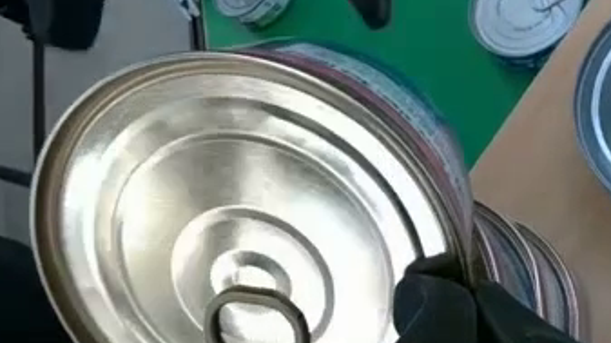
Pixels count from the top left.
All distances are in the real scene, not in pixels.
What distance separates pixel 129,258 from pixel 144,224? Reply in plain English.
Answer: The straight-line distance between pixel 129,258 and pixel 144,224 is 11 millimeters.
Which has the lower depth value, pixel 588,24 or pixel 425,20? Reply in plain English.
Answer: Between pixel 588,24 and pixel 425,20, the one closer to the camera is pixel 588,24.
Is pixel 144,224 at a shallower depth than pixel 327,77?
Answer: no
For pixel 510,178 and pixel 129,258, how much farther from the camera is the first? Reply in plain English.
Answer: Taking pixel 129,258 as the reference, pixel 510,178 is farther away by 108 millimeters.
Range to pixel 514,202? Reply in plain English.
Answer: The estimated depth of pixel 514,202 from the camera is 263 millimeters.
